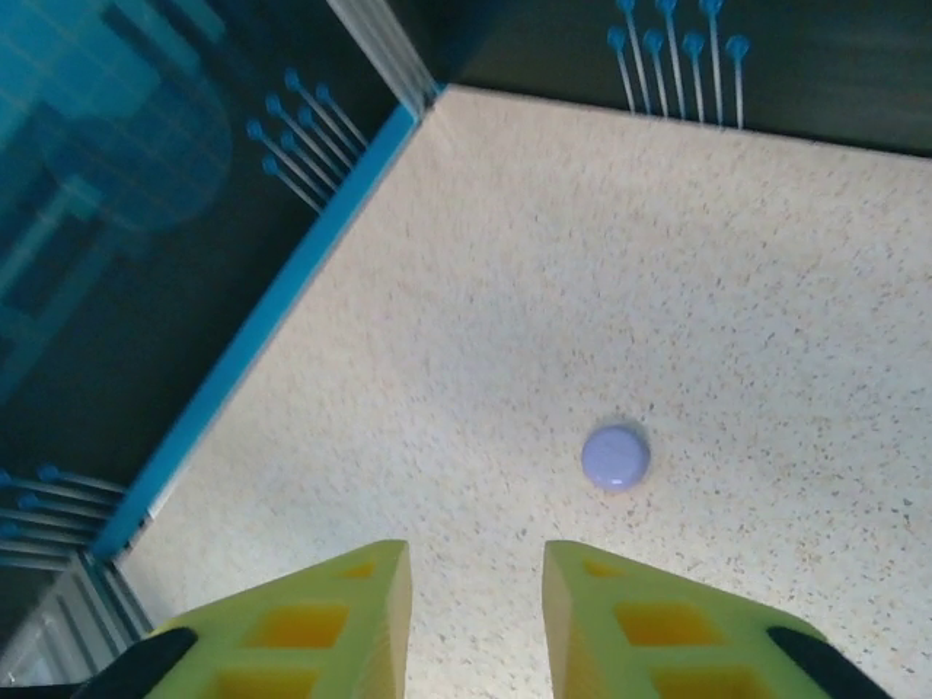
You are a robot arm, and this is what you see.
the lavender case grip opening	2.0 in.
